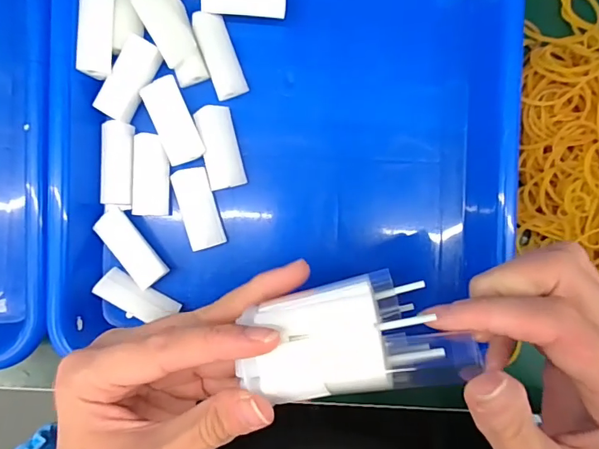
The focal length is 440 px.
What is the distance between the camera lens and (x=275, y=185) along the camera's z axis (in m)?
0.260

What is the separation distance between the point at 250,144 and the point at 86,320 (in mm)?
134

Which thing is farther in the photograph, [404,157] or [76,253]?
[404,157]

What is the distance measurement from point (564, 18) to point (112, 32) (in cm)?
26.6

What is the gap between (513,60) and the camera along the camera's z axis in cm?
23.6

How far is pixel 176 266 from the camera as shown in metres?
0.257

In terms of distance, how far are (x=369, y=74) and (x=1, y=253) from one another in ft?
0.788

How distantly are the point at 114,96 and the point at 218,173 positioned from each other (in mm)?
69

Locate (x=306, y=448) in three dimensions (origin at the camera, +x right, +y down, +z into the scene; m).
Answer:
(0.004, 0.142, 0.280)

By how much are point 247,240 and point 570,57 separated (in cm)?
22.5

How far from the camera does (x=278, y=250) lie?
0.263m

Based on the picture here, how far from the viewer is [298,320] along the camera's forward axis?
0.167 m

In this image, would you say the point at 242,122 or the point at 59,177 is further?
the point at 242,122

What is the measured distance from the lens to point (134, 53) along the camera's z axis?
0.240m

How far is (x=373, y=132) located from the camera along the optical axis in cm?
26.2

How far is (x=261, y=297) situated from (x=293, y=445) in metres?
0.145

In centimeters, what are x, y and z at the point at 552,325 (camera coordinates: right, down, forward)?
(8.3, 3.3, 14.5)

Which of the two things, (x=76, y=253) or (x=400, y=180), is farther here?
(x=400, y=180)

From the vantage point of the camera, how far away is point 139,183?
25.0 centimetres

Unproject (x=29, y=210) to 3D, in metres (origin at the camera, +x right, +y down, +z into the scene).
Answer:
(-0.143, -0.008, 0.233)

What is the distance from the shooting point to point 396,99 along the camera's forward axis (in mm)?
261
